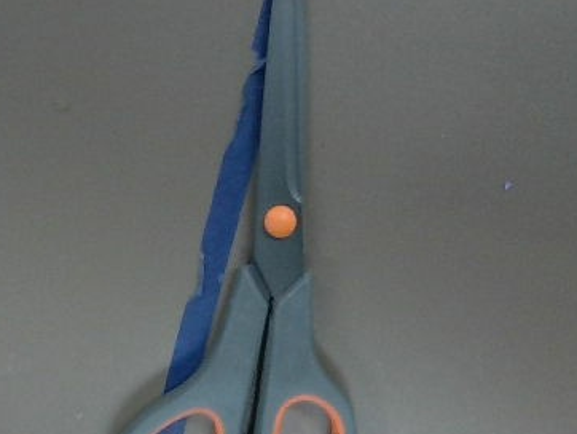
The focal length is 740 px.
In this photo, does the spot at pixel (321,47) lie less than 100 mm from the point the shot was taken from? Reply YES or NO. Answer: NO.
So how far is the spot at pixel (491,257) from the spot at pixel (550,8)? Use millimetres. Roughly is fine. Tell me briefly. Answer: It comes to 77 mm.
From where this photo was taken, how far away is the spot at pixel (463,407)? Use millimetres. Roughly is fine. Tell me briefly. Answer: About 248 mm from the camera.
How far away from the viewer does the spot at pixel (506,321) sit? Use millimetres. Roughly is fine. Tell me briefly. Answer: 245 mm.
